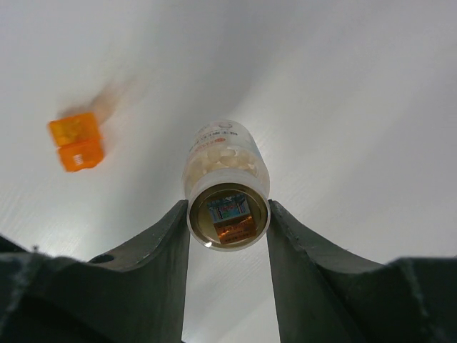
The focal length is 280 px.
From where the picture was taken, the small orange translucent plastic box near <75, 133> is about 30.0cm away.
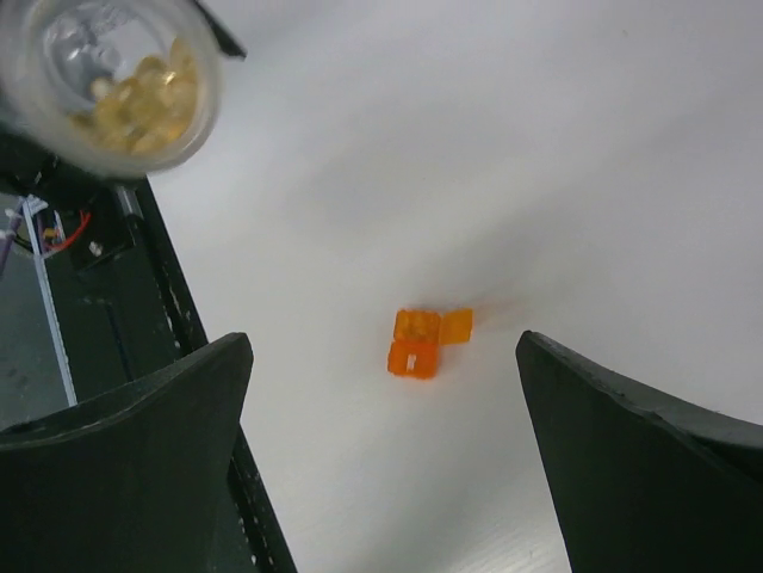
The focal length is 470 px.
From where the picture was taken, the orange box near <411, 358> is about 39.3cm away.
